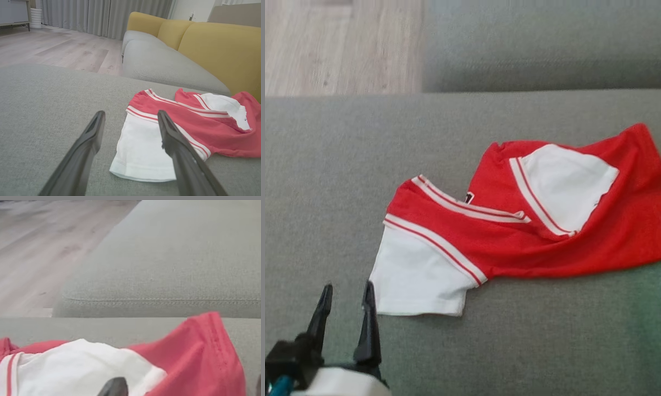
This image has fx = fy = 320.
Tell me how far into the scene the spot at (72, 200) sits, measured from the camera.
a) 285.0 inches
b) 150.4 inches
b) 150.4 inches
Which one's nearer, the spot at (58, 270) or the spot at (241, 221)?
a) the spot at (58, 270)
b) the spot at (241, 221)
b) the spot at (241, 221)
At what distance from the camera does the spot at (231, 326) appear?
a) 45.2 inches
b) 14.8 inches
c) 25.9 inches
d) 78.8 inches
b) 14.8 inches
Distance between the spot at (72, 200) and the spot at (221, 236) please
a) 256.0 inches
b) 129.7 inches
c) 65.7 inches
b) 129.7 inches
